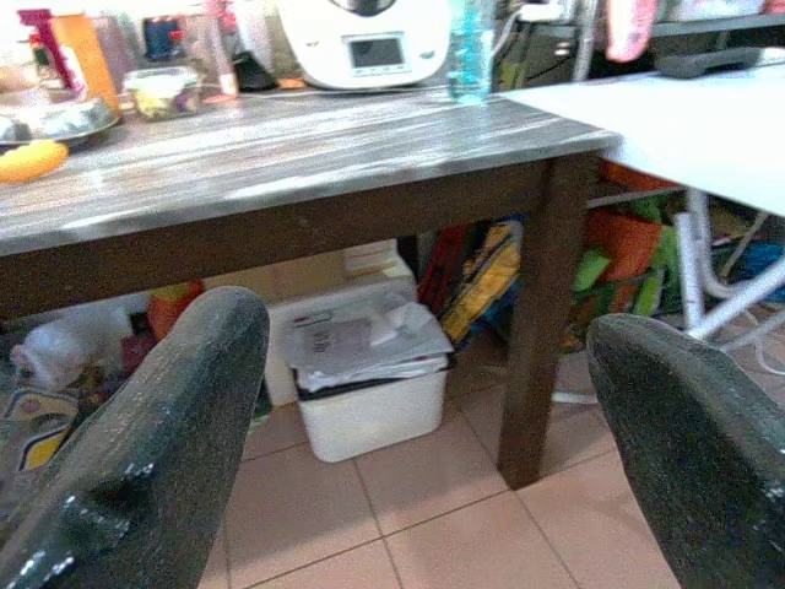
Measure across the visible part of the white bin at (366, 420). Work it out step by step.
Real size ≈ 28.6 cm
Endpoints: (308, 433), (442, 405)
Size in pixels = √((442 - 308)² + (433 - 405)²) = 137 px
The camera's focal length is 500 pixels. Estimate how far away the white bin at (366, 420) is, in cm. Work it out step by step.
Depth = focal length × real size / size in pixels = 500 × 28.6 / 137 = 104.4 cm
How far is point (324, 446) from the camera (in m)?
1.028
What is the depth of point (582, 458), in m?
1.041
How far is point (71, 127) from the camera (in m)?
0.652
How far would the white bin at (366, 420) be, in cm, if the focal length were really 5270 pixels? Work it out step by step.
Depth = focal length × real size / size in pixels = 5270 × 28.6 / 137 = 1100.2 cm
